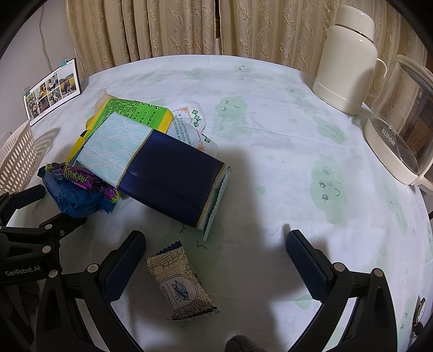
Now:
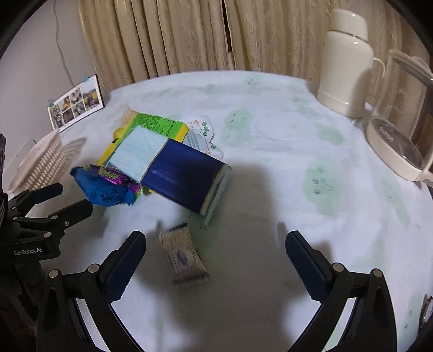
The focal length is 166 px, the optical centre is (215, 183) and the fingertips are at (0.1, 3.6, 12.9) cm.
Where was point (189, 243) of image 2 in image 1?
[187, 268]
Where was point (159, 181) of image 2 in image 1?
[142, 186]
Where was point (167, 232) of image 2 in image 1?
[158, 255]
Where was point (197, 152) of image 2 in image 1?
[188, 147]
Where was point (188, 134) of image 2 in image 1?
[176, 123]
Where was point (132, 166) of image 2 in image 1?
[107, 165]
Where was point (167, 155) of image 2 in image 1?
[151, 151]
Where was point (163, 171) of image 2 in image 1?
[146, 172]
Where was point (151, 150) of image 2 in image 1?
[130, 145]
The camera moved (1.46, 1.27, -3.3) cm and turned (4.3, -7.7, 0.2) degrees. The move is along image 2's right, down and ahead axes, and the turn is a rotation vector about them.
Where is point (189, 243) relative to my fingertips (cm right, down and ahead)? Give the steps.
In image 1: (187, 268)
Lens distortion: too large to triangulate
Depth ≈ 11.8 cm
Right of the camera = (x - centre x) × depth / focal length = (189 - 215) × 11.8 / 166 = -1.8 cm
Down from the camera = (y - centre y) × depth / focal length = (243 - 183) × 11.8 / 166 = 4.3 cm
Offset = (right, down, depth) - fingertips = (-1.8, 4.3, 11.8) - (0.1, 3.6, 12.9) = (-1.9, 0.7, -1.1) cm
Between the fingers? maybe
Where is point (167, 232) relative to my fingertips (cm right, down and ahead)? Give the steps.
In image 1: (158, 255)
Lens distortion: too large to triangulate
Depth ≈ 12.7 cm
Right of the camera ≈ -3.8 cm
Down from the camera ≈ 3.9 cm
Offset = (right, down, depth) - fingertips = (-3.8, 3.9, 12.7) - (0.1, 3.6, 12.9) = (-3.9, 0.3, -0.2) cm
Between the fingers? maybe
